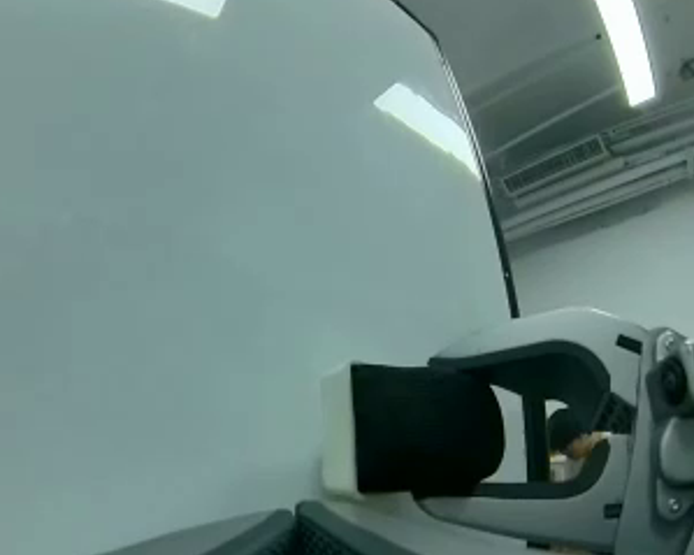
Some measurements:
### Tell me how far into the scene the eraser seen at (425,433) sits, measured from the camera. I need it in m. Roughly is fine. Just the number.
0.14

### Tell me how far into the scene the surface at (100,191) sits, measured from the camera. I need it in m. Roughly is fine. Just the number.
0.12

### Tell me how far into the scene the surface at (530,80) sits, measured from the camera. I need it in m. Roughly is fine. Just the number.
2.56

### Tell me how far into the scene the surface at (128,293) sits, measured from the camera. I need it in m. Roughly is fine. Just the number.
0.11

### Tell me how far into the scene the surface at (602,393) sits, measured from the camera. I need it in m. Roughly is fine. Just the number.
0.14

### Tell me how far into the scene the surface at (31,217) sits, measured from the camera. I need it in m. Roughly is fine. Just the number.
0.10

